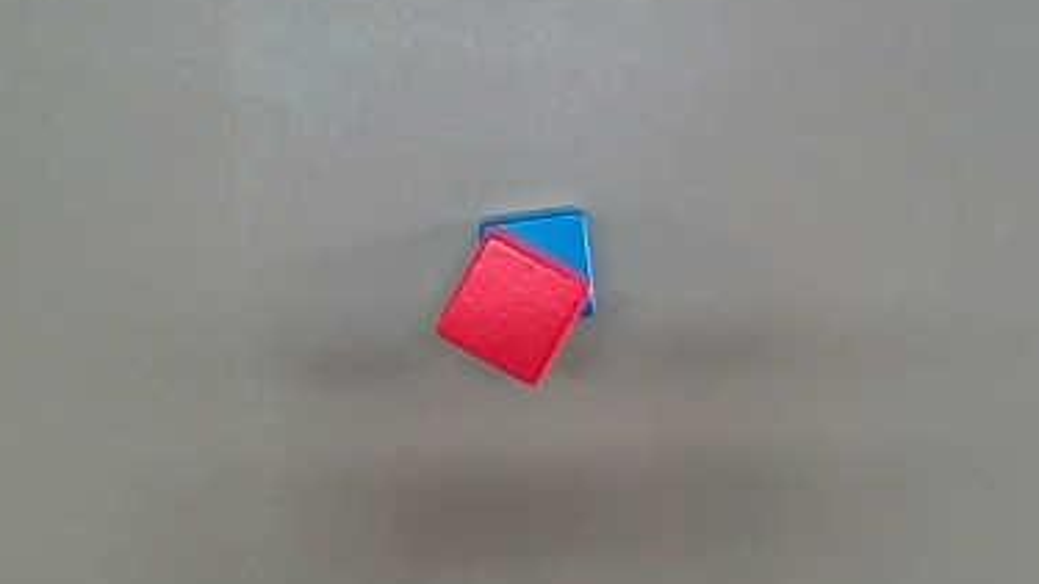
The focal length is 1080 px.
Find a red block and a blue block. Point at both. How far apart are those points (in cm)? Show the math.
Red block: at (516, 308), depth ≈ 45.3 cm
Blue block: at (558, 233), depth ≈ 49.5 cm
Difference in the image plane ≈ 3.8 cm
Depth difference = 49.5 - 45.3 = 4.2 cm
Straight-line distance = √(difference in the image plane² + depth difference²) = √(3.8² + 4.2²) = 5.7 cm
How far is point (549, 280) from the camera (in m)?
0.452
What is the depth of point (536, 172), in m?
0.540
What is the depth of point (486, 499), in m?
0.561
